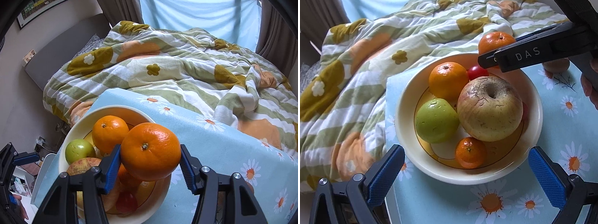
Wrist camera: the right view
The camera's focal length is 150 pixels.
What's the as-the-crow-flies distance from the cream bowl seen at 535,111 to the red fruit seen at 477,71? 10.4 centimetres
Which is closest to the camera between the brownish fruit seen at 557,66 and the green apple seen at 436,121? the green apple
Can you estimate how far the green apple seen at 436,121 is from the large russet apple seen at 490,108? 6.2 centimetres
For the log: distance between the light blue daisy tablecloth seen at 516,221 and the small mandarin seen at 471,152? 11.3 centimetres
Jaw opening for the green apple seen at 436,121? 5.2 centimetres
